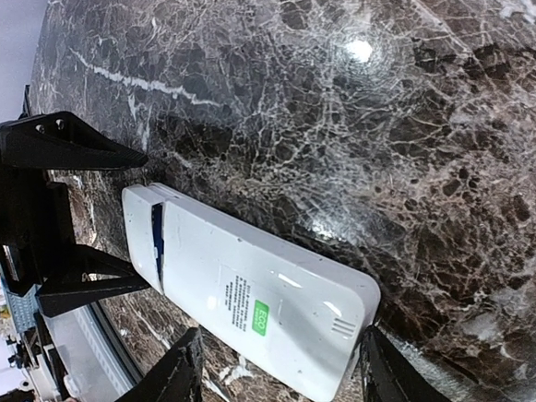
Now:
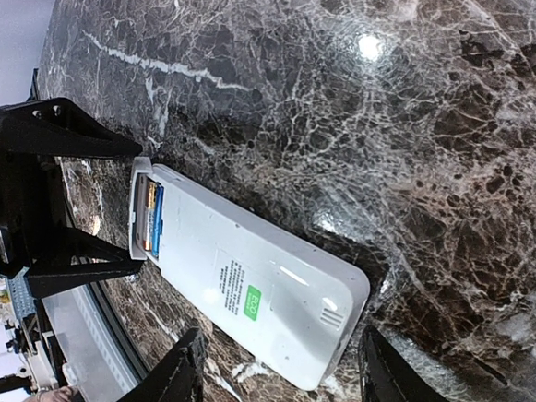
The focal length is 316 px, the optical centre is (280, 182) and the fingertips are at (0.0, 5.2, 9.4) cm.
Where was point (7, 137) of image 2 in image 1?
[12, 153]
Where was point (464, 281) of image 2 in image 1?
[426, 282]
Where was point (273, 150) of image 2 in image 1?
[243, 162]
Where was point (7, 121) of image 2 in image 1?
[11, 136]
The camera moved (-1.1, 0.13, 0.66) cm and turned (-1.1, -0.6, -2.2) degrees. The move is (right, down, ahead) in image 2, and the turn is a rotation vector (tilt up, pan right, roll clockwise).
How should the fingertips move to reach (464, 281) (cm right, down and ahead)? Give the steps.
In image 1: (426, 282)
Lens distortion: too large to triangulate
Depth: about 8.5 cm
Right of the camera: about 5.8 cm
Down from the camera: about 3.1 cm
From the fingertips = (right, down, depth) - fingertips = (5.8, 3.1, 8.5) - (0.0, 5.2, 9.4) = (5.8, -2.1, -0.9) cm
Between the fingers? no
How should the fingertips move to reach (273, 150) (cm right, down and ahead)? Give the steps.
In image 1: (243, 162)
Lens distortion: small
Without the rotation = (243, 162) rotated by (1.1, 0.6, 2.2) degrees = (247, 155)
Parallax in x = 247 - 273 = -26 px
Pixels from centre = 247 - 280 = -33 px
Depth = (focal length * move right - pixels from centre * move ahead) / parallax = (316 * (-1.1) - (-33) * 0.66) / (-26) = (-347.6 - (-21.78)) / (-26) = -325.82 / (-26) = 12.5 cm
Right of the camera = (x - centre x) * depth / focal length = (273 - 280) * 12.5 / 316 = -0.3 cm
Down from the camera = (y - centre y) * depth / focal length = (150 - 182) * 12.5 / 316 = -1.3 cm
From the fingertips = (right, down, depth) - fingertips = (-0.3, -1.3, 12.5) - (0.0, 5.2, 9.4) = (-0.3, -6.5, 3.1) cm
Between the fingers? no
